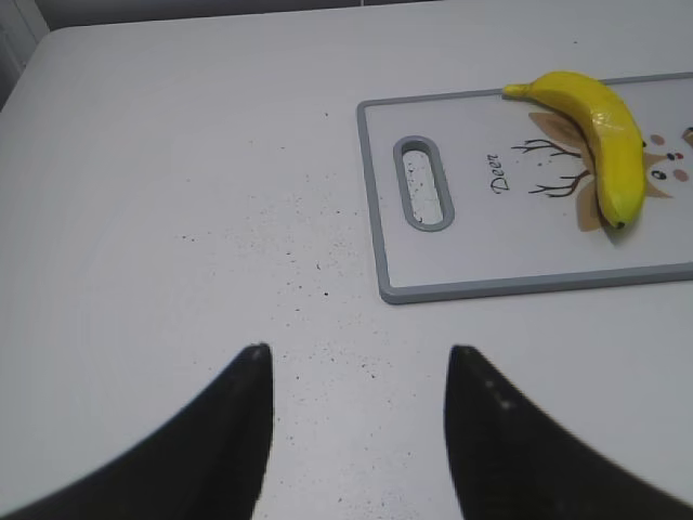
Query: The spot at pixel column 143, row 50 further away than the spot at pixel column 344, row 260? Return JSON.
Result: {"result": true}
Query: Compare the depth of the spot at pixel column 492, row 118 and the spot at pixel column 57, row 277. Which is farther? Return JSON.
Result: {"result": "spot at pixel column 492, row 118"}
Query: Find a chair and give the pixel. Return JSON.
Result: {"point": null}
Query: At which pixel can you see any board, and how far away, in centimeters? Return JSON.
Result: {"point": [455, 265], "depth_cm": 39.8}
